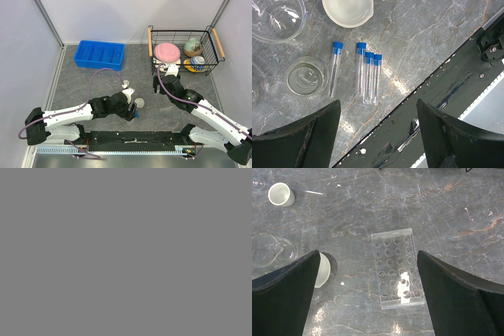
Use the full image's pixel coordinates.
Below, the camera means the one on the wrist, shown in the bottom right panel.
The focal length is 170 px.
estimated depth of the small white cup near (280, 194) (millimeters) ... 347
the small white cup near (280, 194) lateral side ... left
